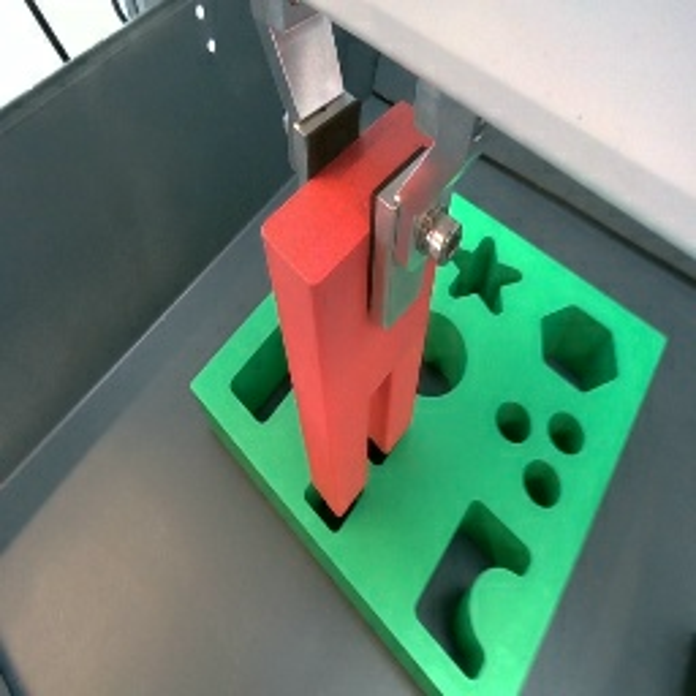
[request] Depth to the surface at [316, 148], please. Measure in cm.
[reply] Around 12.6 centimeters.
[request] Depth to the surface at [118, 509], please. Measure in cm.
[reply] Around 30.0 centimeters.
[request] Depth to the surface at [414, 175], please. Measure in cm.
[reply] Around 11.1 centimeters.
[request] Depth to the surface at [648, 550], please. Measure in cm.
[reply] Around 27.7 centimeters.
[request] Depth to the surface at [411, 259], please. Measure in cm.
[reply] Around 12.1 centimeters.
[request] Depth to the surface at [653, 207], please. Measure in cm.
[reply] Around 6.2 centimeters.
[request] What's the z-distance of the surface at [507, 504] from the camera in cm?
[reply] Around 24.3 centimeters.
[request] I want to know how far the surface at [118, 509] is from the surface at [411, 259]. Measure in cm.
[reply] Around 27.3 centimeters.
